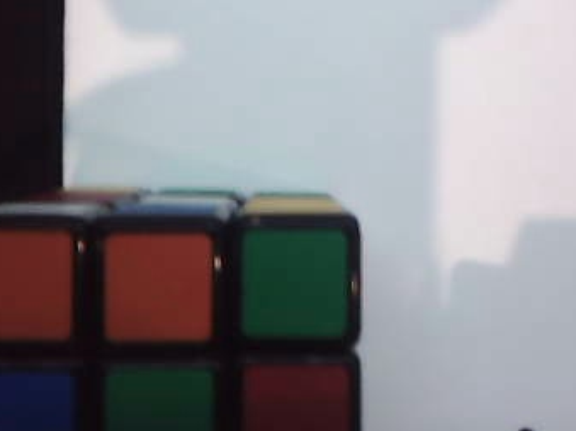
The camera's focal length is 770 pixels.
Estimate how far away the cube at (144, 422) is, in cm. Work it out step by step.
Physical size ≈ 1.5 cm
Edges: (104, 422), (214, 422)
Size in the image = 214 - 104 = 110 px
Depth = focal length × physical size / size in the image = 770 × 1.5 / 110 = 10.5 cm
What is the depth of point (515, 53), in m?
0.169
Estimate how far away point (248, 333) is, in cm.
10.8
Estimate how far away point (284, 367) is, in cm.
10.8
